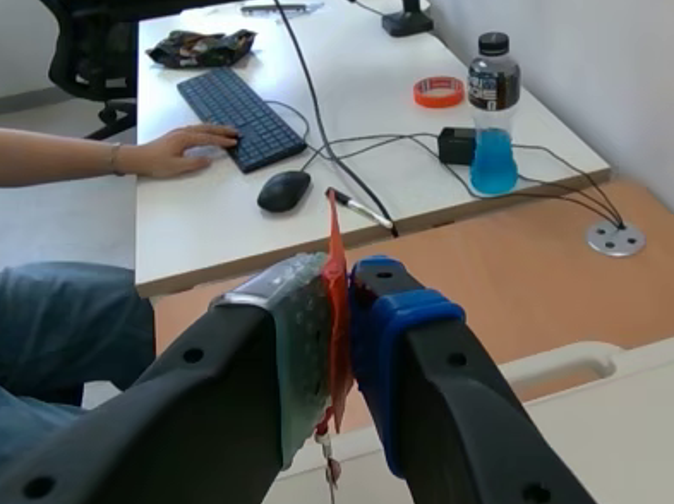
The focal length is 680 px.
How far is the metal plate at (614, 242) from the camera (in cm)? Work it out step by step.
Actual span ≈ 7.5 cm
Edge pixels: (587, 239), (645, 239)
Apparent span = 645 − 587 = 58 px
Distance = focal length × actual span ÷ apparent span = 680 × 7.5 ÷ 58 = 87.9 cm
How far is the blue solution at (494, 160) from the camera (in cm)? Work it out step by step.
Actual span ≈ 9.3 cm
Edge pixels: (494, 129), (494, 194)
Apparent span = 194 − 129 = 65 px
Distance = focal length × actual span ÷ apparent span = 680 × 9.3 ÷ 65 = 97.3 cm
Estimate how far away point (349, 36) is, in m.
1.496
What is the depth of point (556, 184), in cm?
98.2
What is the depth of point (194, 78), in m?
1.352
